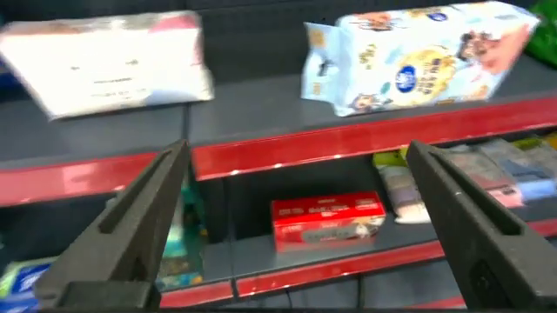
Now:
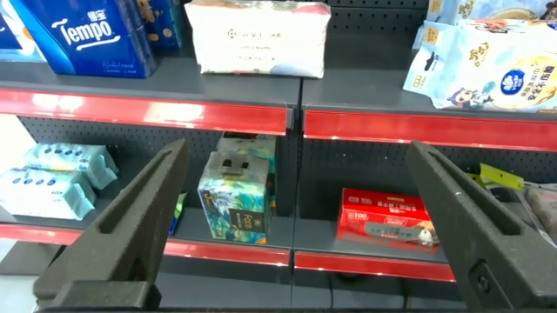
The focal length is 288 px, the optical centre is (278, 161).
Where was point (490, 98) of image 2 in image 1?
[389, 99]
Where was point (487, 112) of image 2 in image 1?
[391, 112]
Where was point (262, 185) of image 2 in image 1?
[178, 226]
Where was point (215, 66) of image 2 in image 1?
[69, 110]
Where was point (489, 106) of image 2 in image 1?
[390, 106]
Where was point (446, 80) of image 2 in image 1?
[342, 86]
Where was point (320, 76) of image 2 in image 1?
[209, 97]
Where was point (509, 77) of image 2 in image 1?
[402, 75]
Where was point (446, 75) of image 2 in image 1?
[341, 81]
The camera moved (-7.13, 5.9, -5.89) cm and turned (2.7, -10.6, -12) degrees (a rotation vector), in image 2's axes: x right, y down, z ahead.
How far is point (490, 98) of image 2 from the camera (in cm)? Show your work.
Same point in image 1: (389, 99)
Lens distortion: small
With the camera's turn undone = (389, 99) rotated by (-2.7, 10.6, 12) degrees = (465, 140)
Disparity in y = 140 - 98 = 42 px
Pixels from centre = 140 - 161 = -21 px
Depth = (focal length * move down - pixels from centre * move ahead) / disparity = (288 * 5.9 - (-21) * (-5.89)) / 42 = (1699.2 - 123.69) / 42 = 1575.51 / 42 = 37.5 cm
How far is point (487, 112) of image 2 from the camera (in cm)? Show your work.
Same point in image 1: (391, 112)
Lens distortion: small
With the camera's turn undone = (391, 112) rotated by (-2.7, 10.6, 12) degrees = (464, 154)
Disparity in y = 154 - 112 = 42 px
Pixels from centre = 154 - 161 = -7 px
Depth = (focal length * move down - pixels from centre * move ahead) / disparity = (288 * 5.9 - (-7) * (-5.89)) / 42 = (1699.2 - 41.23) / 42 = 1657.97 / 42 = 39.5 cm
